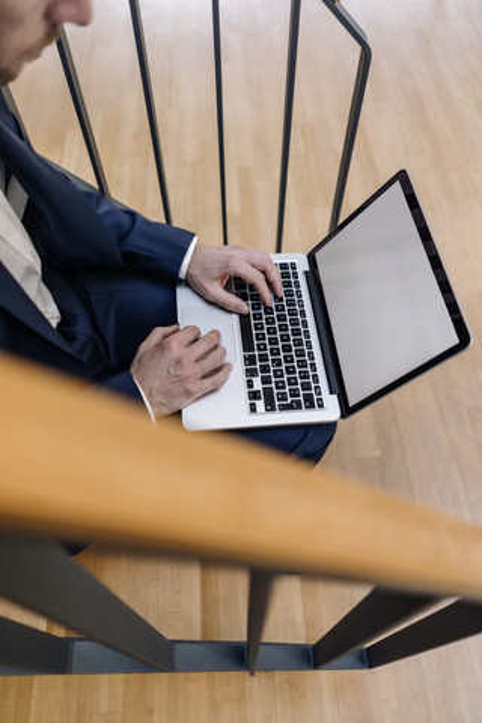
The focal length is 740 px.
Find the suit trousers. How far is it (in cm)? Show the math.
Pixel: (157, 309)
Edge pixels: (82, 273), (320, 457)
Apparent size = sqrt((320 - 82)^2 + (457 - 273)^2) = 301 px
Physical size: about 47.7 cm
Distance = focal length * physical size / apparent size = 740 * 47.7 / 301 = 117.3 cm
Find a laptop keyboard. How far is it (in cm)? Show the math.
Pixel: (279, 350)
Edge pixels: (277, 264), (285, 410)
Apparent size = sqrt((285 - 277)^2 + (410 - 264)^2) = 146 px
Physical size: about 22.0 cm
Distance = focal length * physical size / apparent size = 740 * 22.0 / 146 = 111.5 cm
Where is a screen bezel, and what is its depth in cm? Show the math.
Pixel: (437, 276)
Edge pixels: (377, 399), (407, 173)
Apparent size = sqrt((407 - 377)^2 + (399 - 173)^2) = 228 px
Physical size: about 29.8 cm
Distance = focal length * physical size / apparent size = 740 * 29.8 / 228 = 96.7 cm
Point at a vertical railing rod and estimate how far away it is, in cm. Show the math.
Pixel: (82, 110)
Edge pixels: (62, 27), (107, 196)
Apparent size = sqrt((107 - 62)^2 + (196 - 27)^2) = 175 px
Physical size: about 25.7 cm
Distance = focal length * physical size / apparent size = 740 * 25.7 / 175 = 108.7 cm
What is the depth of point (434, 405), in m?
1.40
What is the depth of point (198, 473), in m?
0.44
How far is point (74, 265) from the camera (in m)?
1.17
